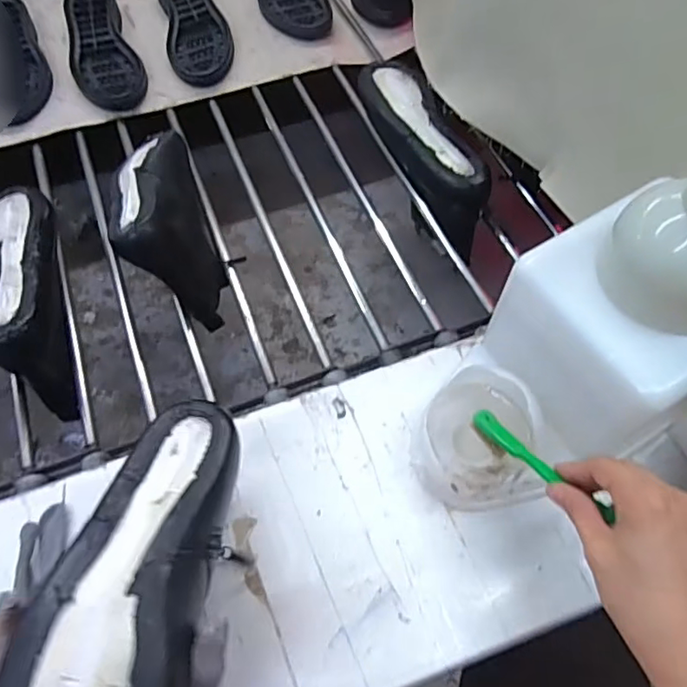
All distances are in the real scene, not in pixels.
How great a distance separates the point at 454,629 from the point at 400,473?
0.388ft

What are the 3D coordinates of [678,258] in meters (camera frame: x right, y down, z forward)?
(0.197, -0.050, 0.341)

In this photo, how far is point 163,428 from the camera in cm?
36.8

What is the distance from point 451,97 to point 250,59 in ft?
1.109

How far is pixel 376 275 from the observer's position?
810 mm

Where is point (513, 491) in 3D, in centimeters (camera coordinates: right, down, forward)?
(12.9, 11.1, 44.6)

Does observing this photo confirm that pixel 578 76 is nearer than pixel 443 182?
Yes

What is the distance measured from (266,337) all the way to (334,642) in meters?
0.415

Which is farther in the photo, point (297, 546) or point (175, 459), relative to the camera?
point (297, 546)

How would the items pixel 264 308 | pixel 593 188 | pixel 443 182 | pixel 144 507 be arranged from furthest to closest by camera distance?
1. pixel 264 308
2. pixel 443 182
3. pixel 593 188
4. pixel 144 507

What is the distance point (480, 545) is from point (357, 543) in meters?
0.095

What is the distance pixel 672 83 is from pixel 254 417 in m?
0.417

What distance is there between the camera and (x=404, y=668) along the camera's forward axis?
42.3cm

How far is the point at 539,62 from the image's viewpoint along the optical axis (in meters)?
0.509

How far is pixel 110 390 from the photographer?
745 millimetres

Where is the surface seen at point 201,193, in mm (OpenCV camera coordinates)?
(-167, -178, 674)

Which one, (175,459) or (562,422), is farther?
(562,422)

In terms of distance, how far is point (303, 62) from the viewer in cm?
78.4

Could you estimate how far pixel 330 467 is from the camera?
0.488 metres

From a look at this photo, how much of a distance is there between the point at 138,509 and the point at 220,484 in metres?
0.052

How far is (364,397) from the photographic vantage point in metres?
0.516

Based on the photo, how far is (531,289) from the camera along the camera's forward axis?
0.398 meters

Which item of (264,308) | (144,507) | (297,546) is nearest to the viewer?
(144,507)
